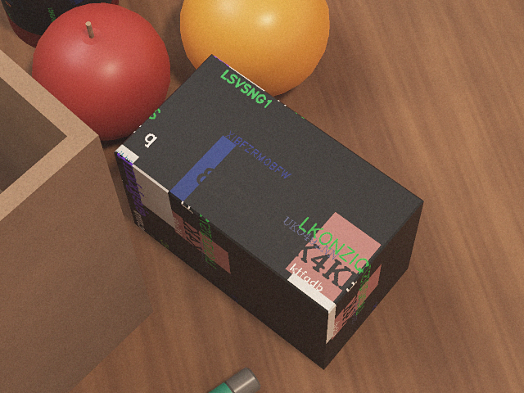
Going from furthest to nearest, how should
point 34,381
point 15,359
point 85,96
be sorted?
point 85,96
point 34,381
point 15,359

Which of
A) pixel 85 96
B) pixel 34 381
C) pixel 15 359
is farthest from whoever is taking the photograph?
pixel 85 96

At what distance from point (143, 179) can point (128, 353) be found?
0.089 m

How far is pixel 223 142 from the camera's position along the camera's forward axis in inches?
19.35

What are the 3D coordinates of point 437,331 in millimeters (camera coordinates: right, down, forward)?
(82, 63, 530)

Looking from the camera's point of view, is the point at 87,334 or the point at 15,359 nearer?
the point at 15,359

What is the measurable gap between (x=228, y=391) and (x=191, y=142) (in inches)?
4.46

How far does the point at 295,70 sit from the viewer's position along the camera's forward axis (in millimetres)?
549

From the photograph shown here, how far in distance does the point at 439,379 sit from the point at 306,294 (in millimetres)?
98

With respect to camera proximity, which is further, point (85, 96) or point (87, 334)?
point (85, 96)

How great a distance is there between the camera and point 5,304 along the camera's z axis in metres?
0.413

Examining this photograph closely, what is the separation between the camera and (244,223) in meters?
0.474

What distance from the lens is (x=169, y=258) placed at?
54.9cm

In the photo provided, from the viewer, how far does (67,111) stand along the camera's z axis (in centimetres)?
39.0

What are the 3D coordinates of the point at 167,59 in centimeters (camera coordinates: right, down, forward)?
(-4.7, -6.7, 55.6)

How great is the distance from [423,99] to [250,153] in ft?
0.445

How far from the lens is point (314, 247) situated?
0.468m

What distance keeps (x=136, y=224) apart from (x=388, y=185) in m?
0.140

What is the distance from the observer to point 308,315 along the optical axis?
1.562ft

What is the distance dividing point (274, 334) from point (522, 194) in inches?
5.62

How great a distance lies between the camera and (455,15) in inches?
23.97

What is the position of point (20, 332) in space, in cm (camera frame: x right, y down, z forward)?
(-9.4, 5.3, 43.8)

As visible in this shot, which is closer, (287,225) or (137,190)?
(287,225)
